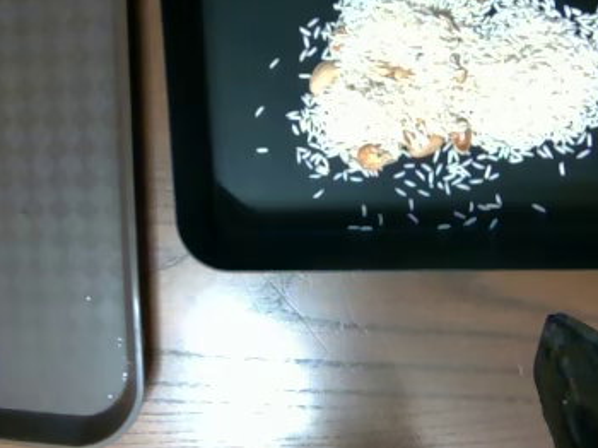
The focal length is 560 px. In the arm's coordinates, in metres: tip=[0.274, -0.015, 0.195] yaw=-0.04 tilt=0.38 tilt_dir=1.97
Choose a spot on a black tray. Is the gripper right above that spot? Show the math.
Black tray: pixel (226, 224)
Where the gripper would land: (319, 196)
Error right in the picture ≈ -0.050 m
Error up in the picture ≈ -0.018 m
Picture right, in the arm's axes = (cos(yaw), sin(yaw)) = (cos(-0.04), sin(-0.04)) = (0.999, -0.040)
Picture up, in the arm's axes = (-sin(yaw), cos(yaw)) = (0.040, 0.999)
Move = error right × picture right + error up × picture up = -0.050 × (0.999, -0.040) + (-0.018) × (0.040, 0.999) = (-0.051, -0.016) m
Target = tip + move = (0.274, -0.015) + (-0.051, -0.016) = (0.223, -0.031) m
Length of the move = √((-0.051)² + (-0.016)²) = 0.053 m
Lined up (within 0.02 m)? 0.053 ≥ 0.02, so no
